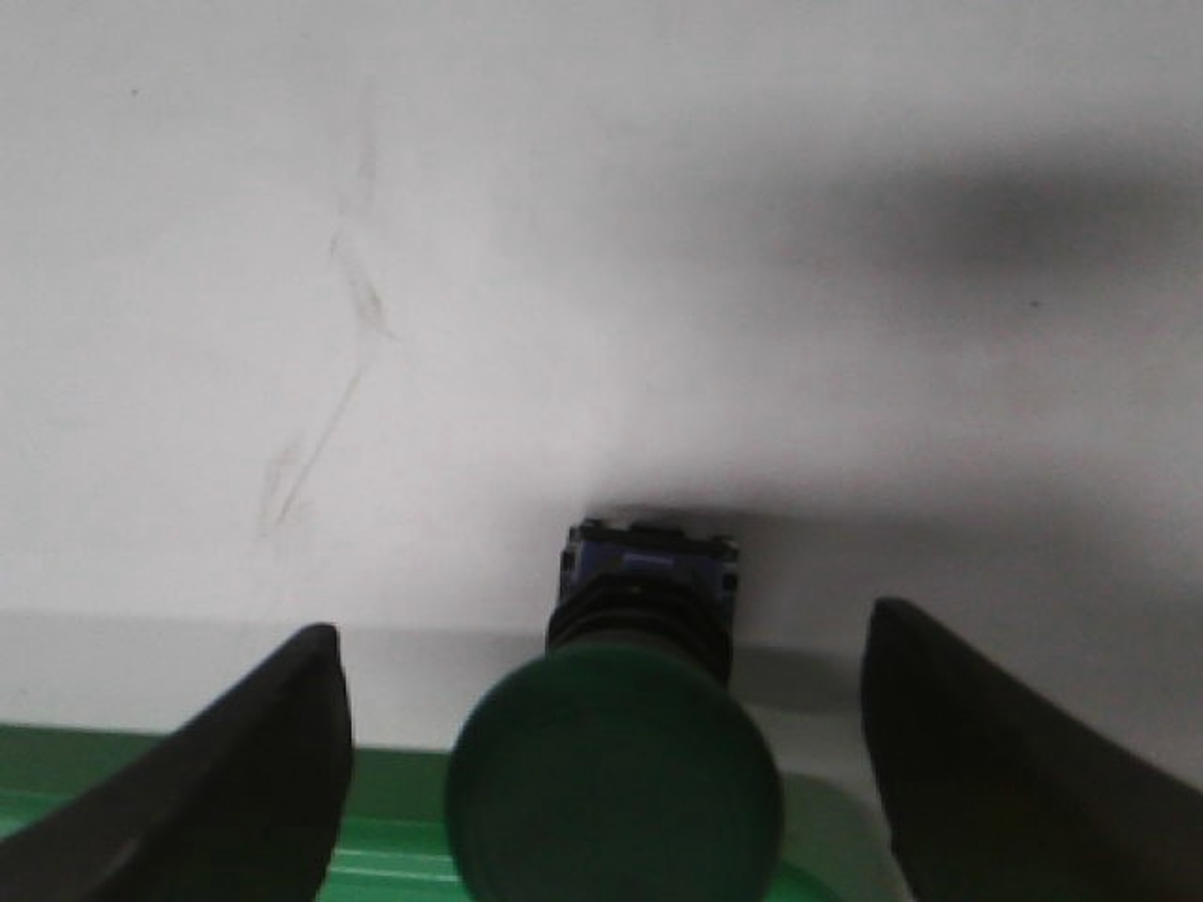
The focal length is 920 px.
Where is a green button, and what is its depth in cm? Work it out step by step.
Pixel: (611, 778)
Opposite edges: (448, 773), (775, 773)
Span in pixels = 775 − 448 = 327 px
Physical span ≈ 3.7 cm
Depth = focal length × physical span / span in pixels = 920 × 3.7 / 327 = 10.4 cm
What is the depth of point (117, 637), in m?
0.19
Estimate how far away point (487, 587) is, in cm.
18.4
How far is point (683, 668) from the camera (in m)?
0.10
